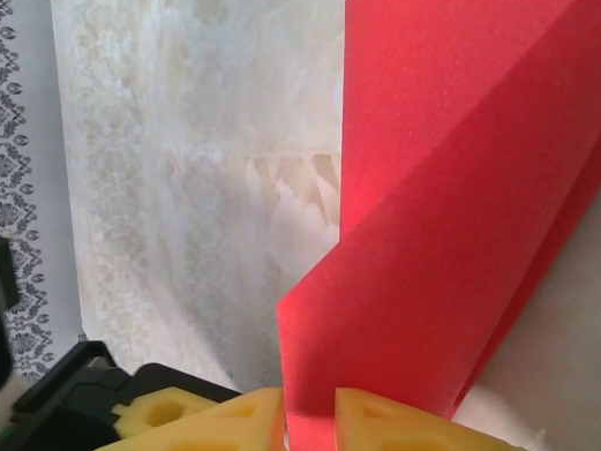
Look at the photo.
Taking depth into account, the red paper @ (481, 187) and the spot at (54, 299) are 63.3 cm apart.
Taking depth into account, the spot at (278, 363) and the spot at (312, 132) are 8.6 cm apart.
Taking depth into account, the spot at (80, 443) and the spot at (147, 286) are 18.1 cm apart.
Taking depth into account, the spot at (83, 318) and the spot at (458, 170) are 56.0 cm apart.
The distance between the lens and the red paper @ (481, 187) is 8.3 cm.
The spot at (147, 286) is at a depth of 30.3 cm.
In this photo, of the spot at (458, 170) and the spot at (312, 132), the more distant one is the spot at (312, 132).
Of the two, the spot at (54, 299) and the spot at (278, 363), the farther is the spot at (54, 299).
